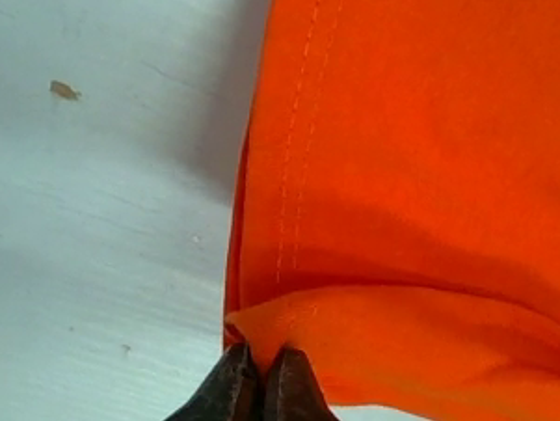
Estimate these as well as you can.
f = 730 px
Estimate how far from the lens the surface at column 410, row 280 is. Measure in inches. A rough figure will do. 9 inches from the camera.
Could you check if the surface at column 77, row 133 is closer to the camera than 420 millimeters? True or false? true
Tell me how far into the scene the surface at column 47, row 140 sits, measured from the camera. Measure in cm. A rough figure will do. The depth is 19 centimeters.
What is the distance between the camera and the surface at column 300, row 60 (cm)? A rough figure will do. Maybe 18 centimeters.
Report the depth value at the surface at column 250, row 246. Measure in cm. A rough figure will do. Its depth is about 20 centimeters.
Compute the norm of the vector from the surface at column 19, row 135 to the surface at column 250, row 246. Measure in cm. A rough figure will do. Estimated: 7 centimeters.
